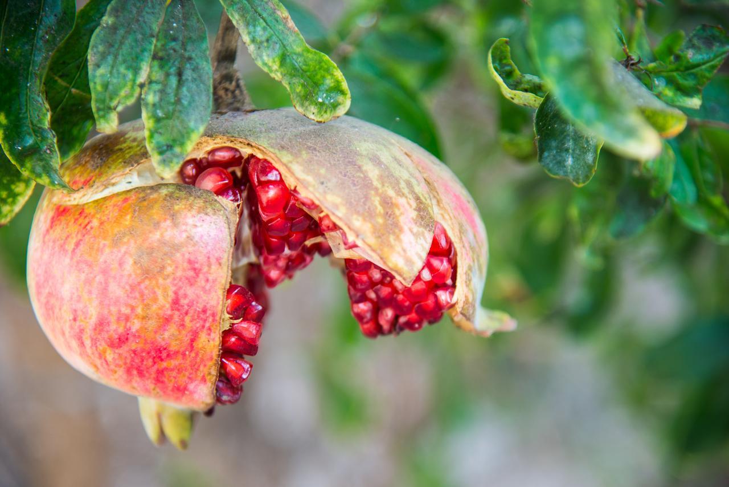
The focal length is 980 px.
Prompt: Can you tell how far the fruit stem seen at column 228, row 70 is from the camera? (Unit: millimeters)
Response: 239mm.

